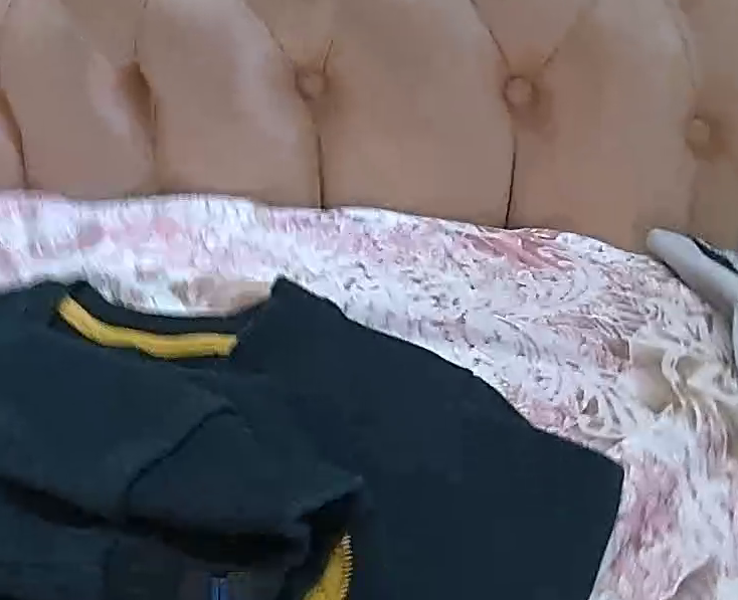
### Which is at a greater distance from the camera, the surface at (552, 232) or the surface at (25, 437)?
surface at (552, 232)

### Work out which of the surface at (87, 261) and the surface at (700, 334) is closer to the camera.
surface at (700, 334)

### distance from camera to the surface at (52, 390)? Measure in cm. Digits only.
20.1

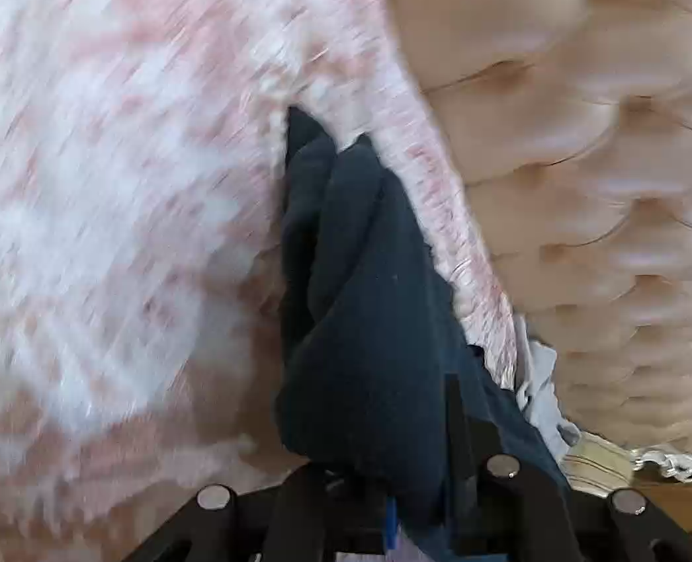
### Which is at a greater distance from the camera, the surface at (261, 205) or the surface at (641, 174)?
surface at (641, 174)

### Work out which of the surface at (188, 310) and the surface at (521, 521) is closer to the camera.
surface at (521, 521)

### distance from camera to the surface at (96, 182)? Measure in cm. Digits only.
12.6

